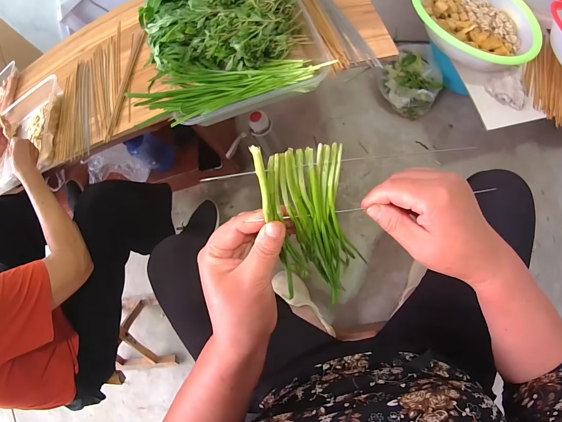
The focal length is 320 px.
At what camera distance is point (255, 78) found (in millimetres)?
517

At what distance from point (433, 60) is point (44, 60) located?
1310mm

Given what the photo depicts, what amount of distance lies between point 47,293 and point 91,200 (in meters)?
0.208

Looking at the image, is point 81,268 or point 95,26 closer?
point 81,268

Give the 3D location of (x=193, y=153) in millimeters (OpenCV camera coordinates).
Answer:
(-279, -181, 977)

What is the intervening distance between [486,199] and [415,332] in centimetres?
24.9

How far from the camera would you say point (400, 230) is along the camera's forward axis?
254 mm

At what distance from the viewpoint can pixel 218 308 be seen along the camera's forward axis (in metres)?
0.263

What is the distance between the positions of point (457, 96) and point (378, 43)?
61.6cm

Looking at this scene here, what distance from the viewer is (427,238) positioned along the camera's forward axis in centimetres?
23.9

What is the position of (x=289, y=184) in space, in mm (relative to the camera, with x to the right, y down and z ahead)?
(6, -19, 229)

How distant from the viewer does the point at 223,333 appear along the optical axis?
0.265m

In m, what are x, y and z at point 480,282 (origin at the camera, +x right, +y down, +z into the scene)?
(0.178, 0.064, 0.239)

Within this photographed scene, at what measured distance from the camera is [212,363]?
27.3cm

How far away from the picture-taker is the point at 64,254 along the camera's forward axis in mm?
476

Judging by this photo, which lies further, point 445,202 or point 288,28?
point 288,28

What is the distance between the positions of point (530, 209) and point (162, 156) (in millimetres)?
961

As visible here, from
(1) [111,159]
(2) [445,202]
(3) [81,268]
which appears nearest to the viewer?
(2) [445,202]

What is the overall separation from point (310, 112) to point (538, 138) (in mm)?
866

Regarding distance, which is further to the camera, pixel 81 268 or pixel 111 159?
pixel 111 159

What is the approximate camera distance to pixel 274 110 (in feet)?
3.524

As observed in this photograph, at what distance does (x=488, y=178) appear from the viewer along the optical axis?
1.528 ft

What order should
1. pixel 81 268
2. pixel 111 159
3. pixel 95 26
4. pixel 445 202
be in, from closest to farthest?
pixel 445 202, pixel 81 268, pixel 95 26, pixel 111 159
